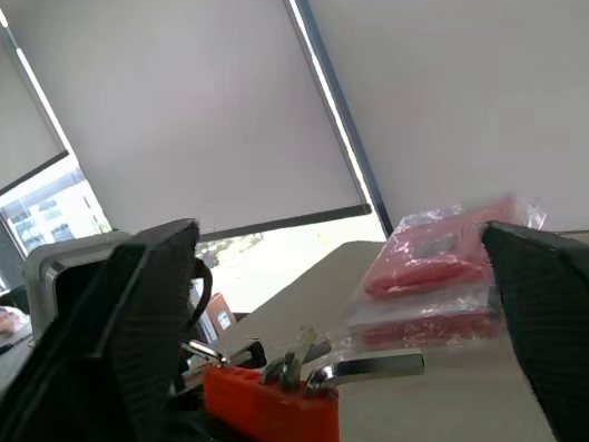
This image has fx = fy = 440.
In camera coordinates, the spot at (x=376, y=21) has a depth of 832mm.
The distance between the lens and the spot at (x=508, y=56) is 705mm.
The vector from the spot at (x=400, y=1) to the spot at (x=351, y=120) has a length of 273mm.
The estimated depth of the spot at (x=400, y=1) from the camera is 781mm.
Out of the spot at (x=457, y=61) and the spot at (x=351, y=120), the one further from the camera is the spot at (x=351, y=120).
